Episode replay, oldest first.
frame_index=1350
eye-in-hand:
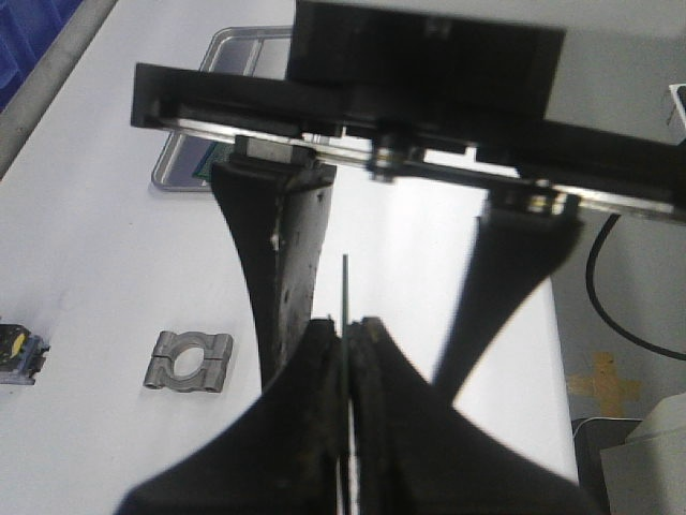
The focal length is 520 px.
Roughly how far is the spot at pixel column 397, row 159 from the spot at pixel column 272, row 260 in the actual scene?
~4.3 cm
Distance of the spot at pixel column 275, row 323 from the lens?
~15.0 cm
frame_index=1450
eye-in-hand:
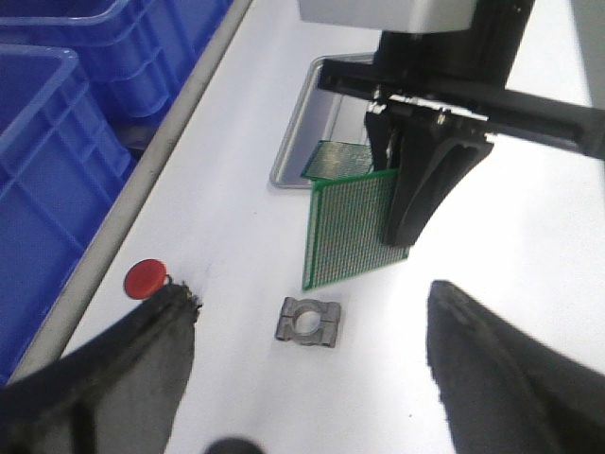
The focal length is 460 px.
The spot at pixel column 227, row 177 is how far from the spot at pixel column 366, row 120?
~33.6 cm
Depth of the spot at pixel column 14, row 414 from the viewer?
~6.2 cm
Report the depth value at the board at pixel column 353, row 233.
~23.1 cm
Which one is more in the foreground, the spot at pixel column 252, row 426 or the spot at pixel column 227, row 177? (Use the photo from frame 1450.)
The spot at pixel column 252, row 426
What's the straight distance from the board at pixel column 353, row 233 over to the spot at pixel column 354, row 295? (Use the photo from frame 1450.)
~19.5 cm
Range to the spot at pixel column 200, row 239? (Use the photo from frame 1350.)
~43.0 cm
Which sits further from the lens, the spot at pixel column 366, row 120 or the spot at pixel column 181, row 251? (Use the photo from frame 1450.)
The spot at pixel column 181, row 251
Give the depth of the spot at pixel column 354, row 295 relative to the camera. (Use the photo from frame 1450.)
~41.3 cm
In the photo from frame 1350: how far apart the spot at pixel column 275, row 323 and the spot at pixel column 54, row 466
~27.6 cm
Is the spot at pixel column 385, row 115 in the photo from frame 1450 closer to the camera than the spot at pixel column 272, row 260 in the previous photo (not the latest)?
No
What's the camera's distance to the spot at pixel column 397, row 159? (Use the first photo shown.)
~13.8 cm
